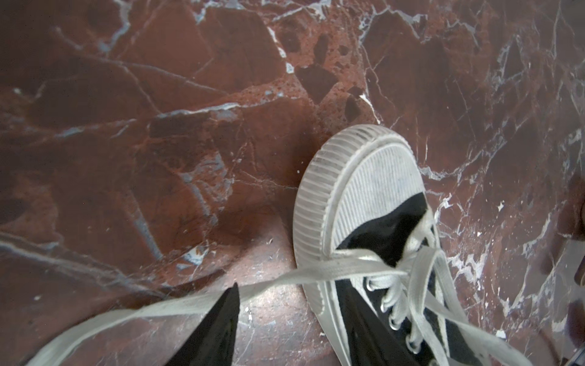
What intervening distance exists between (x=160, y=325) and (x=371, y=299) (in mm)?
119

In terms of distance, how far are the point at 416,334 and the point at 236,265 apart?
113mm

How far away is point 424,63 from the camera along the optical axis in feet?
0.59

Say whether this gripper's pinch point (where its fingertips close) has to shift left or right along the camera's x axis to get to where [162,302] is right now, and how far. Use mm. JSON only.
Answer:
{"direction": "left", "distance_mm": 69}

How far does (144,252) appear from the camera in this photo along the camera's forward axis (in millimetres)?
108

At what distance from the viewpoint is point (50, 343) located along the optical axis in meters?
0.10

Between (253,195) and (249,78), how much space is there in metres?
0.07

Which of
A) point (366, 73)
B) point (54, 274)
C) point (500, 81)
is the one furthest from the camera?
point (500, 81)

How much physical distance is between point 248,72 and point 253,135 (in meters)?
0.04

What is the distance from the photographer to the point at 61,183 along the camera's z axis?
0.09 metres

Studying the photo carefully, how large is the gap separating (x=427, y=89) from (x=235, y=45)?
0.17 m

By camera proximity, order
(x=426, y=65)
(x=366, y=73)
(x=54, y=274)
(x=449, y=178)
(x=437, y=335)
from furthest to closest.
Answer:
1. (x=449, y=178)
2. (x=426, y=65)
3. (x=366, y=73)
4. (x=437, y=335)
5. (x=54, y=274)

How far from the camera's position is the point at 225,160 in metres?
0.12

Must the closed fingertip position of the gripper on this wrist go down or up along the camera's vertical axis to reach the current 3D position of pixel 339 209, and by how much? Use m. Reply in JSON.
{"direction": "up", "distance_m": 0.037}

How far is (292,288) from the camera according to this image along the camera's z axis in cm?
14.3

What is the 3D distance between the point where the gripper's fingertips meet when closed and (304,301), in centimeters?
6.2

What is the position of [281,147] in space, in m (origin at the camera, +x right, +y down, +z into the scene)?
(-0.007, -0.021, 0.134)

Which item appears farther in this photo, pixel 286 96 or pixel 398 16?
pixel 398 16

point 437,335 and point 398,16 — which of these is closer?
point 437,335

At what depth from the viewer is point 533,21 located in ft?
0.81

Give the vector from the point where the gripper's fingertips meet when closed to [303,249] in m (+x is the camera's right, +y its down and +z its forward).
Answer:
(0.008, -0.013, 0.029)

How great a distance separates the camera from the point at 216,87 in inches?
4.59

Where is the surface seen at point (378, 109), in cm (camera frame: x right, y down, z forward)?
(6.9, -5.4, 16.3)

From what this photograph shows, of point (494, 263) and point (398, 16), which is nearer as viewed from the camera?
point (398, 16)

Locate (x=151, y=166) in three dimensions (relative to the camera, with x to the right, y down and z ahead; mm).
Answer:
(-73, -8, 107)

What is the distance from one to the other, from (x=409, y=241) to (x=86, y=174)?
0.18 m

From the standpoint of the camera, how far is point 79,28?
0.305 feet
